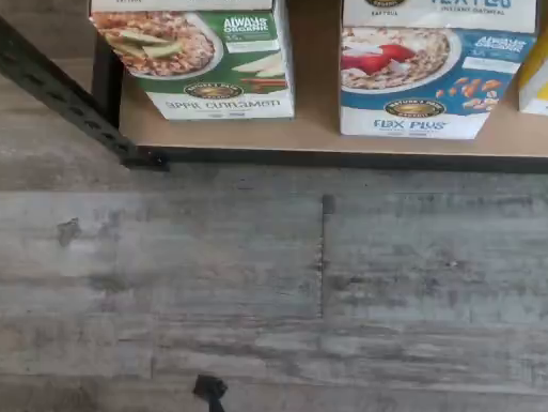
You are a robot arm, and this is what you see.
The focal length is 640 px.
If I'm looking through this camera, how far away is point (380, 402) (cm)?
That's 65.0 cm.
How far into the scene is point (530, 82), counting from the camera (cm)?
57.1 cm from the camera.
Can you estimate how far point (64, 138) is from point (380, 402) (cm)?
It comes to 44.9 cm.
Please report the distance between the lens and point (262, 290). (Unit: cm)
I'd say 68.2 cm.
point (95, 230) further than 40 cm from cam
yep
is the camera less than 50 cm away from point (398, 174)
nope
